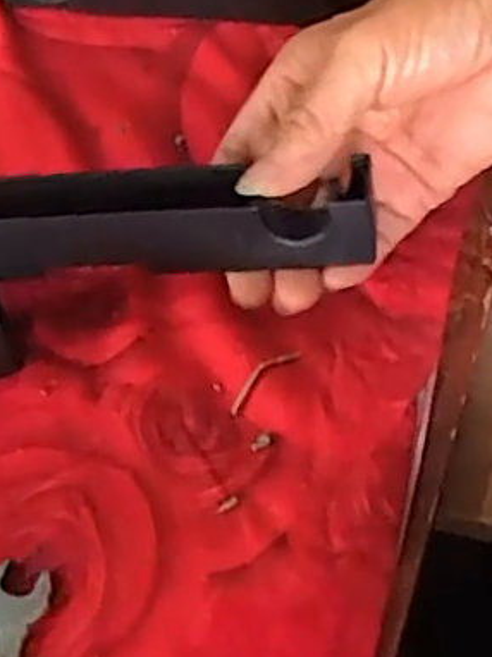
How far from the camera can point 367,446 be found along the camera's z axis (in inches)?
13.30

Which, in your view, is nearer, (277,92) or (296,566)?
(296,566)

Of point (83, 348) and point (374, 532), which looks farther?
point (83, 348)

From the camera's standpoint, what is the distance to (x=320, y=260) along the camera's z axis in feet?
1.11

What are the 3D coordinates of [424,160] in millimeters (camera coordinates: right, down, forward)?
(64, -60, 355)

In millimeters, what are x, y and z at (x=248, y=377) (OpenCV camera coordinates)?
(1, 17, 358)

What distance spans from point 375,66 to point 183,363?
0.412 ft

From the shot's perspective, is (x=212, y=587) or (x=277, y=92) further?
(x=277, y=92)

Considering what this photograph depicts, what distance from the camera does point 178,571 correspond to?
327mm

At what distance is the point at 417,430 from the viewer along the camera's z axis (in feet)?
1.12

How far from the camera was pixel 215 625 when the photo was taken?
31.5 cm

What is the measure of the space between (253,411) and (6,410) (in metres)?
0.09

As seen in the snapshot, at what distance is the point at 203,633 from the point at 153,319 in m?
0.12

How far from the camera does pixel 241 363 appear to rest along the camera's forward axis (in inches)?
14.26

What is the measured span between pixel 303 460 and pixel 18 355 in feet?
0.37

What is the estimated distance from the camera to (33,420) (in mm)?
360

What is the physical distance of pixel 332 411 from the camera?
0.35m

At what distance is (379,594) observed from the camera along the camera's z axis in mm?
312

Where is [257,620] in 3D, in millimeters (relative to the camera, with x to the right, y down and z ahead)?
(4, 87, 313)

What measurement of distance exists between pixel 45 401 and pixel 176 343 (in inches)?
1.97

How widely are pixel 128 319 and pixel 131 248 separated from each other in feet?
0.14
